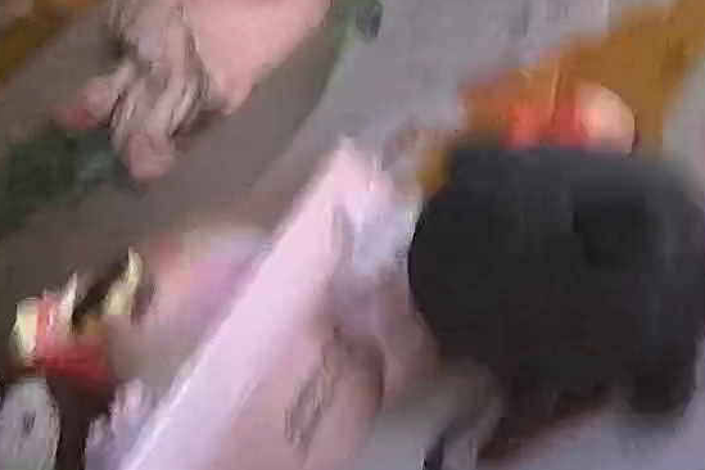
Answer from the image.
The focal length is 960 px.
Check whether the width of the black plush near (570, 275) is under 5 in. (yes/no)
Yes
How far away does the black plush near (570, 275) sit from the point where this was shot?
I'd estimate 8.7 in.
